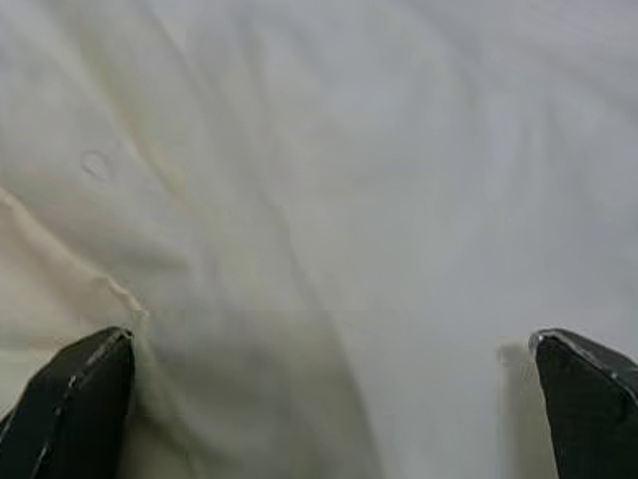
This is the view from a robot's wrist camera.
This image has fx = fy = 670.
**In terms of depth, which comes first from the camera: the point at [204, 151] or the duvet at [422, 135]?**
the point at [204, 151]

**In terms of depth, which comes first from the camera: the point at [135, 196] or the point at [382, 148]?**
the point at [135, 196]

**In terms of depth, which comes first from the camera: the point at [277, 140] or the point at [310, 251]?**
the point at [310, 251]

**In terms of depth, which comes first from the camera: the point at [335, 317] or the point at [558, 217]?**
the point at [335, 317]

